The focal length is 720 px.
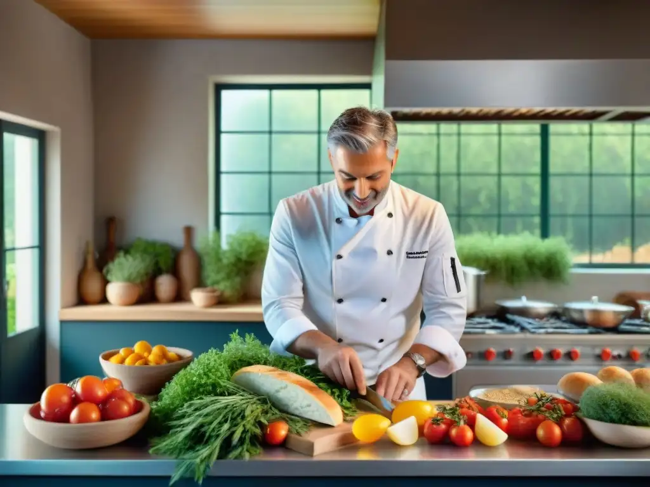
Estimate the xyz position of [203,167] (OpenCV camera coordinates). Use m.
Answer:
(-0.81, -0.51, 4.78)

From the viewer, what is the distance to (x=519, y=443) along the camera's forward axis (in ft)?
5.94

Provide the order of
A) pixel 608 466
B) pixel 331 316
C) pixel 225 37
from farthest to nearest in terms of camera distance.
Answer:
pixel 225 37 > pixel 331 316 > pixel 608 466

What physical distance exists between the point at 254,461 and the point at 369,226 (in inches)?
42.3

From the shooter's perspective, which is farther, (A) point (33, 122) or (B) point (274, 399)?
(A) point (33, 122)

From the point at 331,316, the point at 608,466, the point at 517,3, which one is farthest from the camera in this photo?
the point at 517,3

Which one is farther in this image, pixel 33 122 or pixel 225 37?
pixel 225 37

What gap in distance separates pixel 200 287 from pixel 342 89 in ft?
5.45

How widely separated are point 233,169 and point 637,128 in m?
2.79

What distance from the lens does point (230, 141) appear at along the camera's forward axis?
5.00m

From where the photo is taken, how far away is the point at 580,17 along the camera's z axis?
349 cm

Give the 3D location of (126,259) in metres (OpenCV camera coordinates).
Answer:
(-1.26, 0.10, 4.54)

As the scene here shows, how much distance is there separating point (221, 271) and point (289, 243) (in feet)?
6.71

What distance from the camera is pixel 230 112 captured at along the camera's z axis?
16.4 ft

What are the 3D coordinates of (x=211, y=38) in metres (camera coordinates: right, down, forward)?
(-0.75, -1.36, 4.74)

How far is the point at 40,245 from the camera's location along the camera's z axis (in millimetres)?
4242

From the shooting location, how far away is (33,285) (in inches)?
166

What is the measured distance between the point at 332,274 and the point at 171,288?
2298 mm

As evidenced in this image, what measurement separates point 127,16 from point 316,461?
3356 millimetres

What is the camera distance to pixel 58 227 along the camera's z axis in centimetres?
427

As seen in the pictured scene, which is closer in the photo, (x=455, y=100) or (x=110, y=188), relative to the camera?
(x=455, y=100)

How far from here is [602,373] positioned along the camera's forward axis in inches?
81.4

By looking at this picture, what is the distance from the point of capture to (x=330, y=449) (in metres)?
1.72
